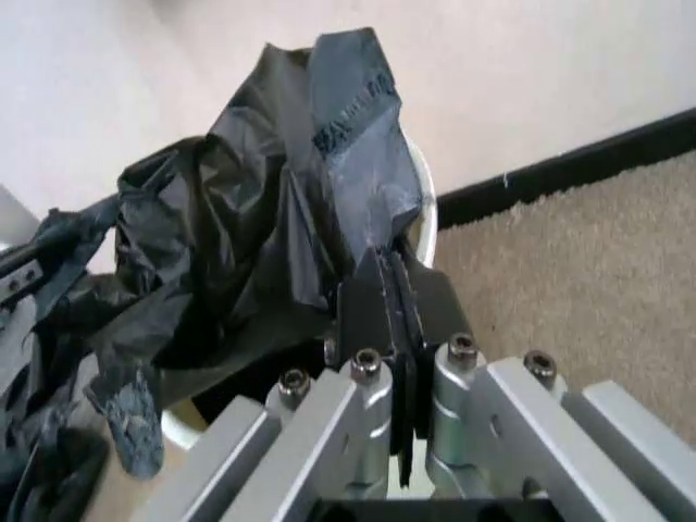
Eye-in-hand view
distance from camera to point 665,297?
41.0 centimetres
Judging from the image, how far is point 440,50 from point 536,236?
25.3 centimetres
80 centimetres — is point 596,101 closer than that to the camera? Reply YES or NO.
YES
